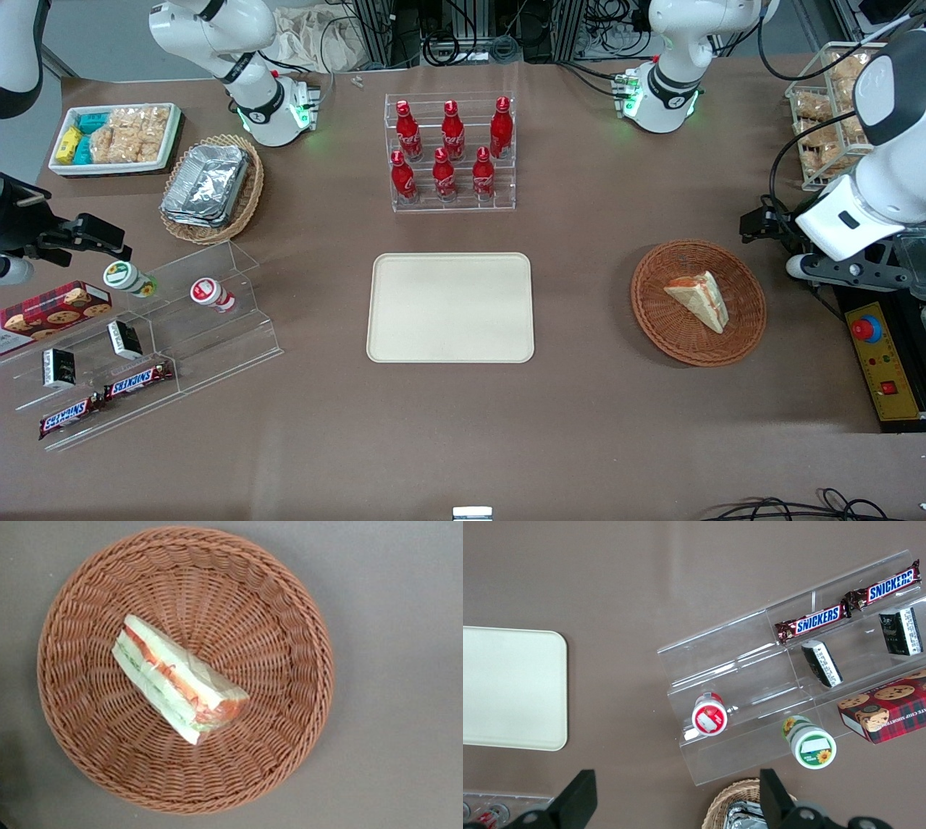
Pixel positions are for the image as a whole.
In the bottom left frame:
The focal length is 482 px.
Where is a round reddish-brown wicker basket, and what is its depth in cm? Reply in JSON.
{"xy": [92, 729], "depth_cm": 51.7}
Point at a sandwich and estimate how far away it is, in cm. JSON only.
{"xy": [180, 679], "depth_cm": 42.6}
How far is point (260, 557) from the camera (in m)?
0.448
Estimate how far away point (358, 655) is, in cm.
53.1
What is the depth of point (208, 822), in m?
0.575
